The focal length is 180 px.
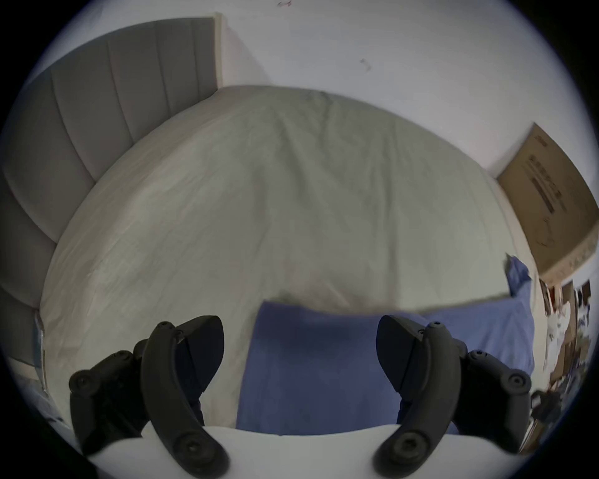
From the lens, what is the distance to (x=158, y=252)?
0.15 metres

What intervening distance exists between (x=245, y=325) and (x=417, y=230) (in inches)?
9.06

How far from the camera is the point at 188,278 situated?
141 millimetres

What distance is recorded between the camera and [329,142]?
0.29 meters

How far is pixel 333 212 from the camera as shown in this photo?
19.9 cm

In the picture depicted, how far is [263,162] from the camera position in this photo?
0.23m

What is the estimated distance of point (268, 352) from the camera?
0.391 ft

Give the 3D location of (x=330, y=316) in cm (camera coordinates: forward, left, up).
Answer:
(14.0, -2.6, -6.4)

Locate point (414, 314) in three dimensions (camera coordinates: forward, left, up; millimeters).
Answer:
(145, -116, -74)

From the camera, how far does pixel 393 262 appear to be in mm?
175

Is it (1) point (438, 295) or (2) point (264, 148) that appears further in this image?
(2) point (264, 148)

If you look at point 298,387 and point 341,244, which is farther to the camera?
point 341,244

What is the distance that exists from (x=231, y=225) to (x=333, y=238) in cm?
10.6

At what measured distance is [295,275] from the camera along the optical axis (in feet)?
0.51

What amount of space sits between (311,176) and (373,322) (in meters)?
0.19

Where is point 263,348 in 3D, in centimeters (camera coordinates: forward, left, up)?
(12.0, 2.8, -8.4)

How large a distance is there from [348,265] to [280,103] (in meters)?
0.46

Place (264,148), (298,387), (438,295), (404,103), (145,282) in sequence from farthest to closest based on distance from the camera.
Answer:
(404,103) → (264,148) → (438,295) → (145,282) → (298,387)

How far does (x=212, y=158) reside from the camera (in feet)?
0.76

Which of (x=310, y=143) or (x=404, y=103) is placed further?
(x=404, y=103)

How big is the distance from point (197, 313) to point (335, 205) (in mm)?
183

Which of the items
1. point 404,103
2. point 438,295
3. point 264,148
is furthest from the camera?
point 404,103
